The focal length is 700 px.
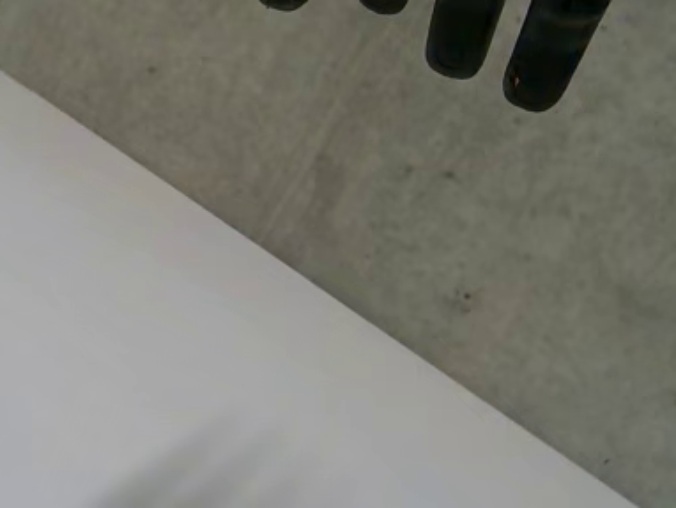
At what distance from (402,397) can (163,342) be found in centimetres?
22.4

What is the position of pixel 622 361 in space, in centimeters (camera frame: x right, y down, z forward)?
(25.4, 9.7, 66.3)

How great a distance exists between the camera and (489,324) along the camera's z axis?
0.69 meters

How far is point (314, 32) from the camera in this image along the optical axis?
2.317 feet

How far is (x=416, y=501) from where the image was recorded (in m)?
0.49

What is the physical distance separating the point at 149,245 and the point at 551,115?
381 millimetres

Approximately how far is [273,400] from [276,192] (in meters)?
0.29

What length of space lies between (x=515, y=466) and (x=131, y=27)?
603 millimetres

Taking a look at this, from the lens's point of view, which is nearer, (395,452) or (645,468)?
(395,452)

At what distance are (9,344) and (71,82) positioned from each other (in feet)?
1.58

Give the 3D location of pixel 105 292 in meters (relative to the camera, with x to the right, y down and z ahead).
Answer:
(-0.179, 0.030, 0.522)

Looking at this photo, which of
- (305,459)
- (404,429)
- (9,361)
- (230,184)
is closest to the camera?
(9,361)

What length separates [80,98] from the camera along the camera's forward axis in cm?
80.3

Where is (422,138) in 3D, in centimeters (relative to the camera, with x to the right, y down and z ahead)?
(7.9, -11.1, 68.9)

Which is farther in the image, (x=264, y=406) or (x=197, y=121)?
(x=197, y=121)

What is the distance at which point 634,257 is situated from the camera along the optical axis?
0.65 m

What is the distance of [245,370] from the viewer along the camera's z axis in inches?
20.75

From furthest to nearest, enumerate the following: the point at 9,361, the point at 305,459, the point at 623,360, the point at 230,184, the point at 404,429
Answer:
the point at 230,184 > the point at 623,360 > the point at 404,429 > the point at 305,459 > the point at 9,361

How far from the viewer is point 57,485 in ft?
1.14

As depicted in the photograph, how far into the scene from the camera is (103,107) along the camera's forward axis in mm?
794

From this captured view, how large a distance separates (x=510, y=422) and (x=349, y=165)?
29.3 cm

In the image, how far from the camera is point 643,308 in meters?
0.65
